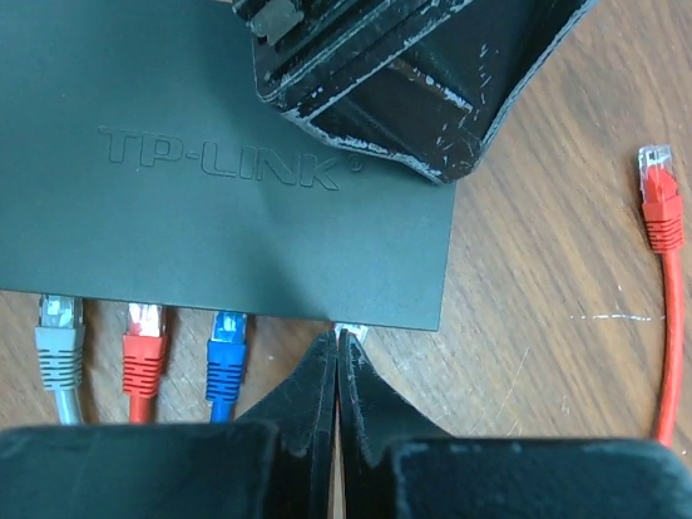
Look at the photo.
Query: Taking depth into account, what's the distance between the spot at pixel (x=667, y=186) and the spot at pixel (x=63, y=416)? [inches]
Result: 9.6
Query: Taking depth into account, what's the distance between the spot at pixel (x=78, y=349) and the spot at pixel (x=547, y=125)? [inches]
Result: 7.8
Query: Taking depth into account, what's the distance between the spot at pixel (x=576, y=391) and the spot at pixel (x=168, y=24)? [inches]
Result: 8.2
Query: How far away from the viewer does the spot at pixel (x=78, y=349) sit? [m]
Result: 0.168
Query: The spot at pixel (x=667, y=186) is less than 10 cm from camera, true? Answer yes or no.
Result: No
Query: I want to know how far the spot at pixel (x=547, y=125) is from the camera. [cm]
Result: 20.3
